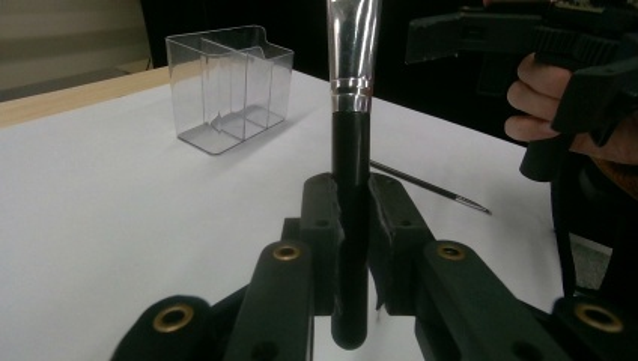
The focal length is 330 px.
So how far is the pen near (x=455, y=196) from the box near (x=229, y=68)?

25.3cm

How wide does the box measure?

Approximately 13.0cm.

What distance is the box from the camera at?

It's about 28.9cm away.

